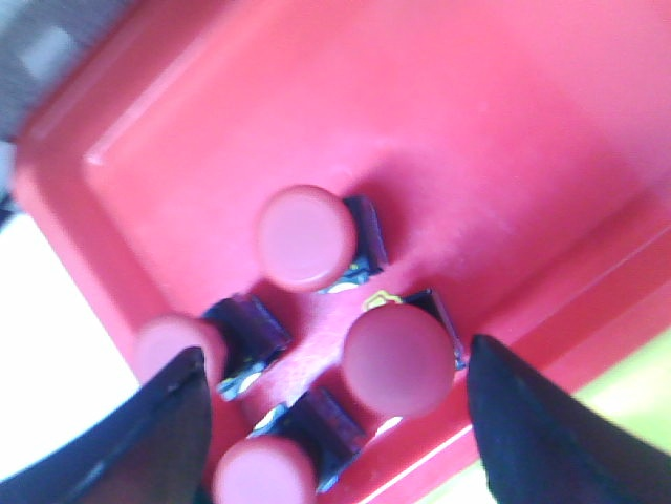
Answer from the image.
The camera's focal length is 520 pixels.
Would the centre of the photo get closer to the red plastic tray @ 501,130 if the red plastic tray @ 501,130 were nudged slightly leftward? yes
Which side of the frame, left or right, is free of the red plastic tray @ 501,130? left
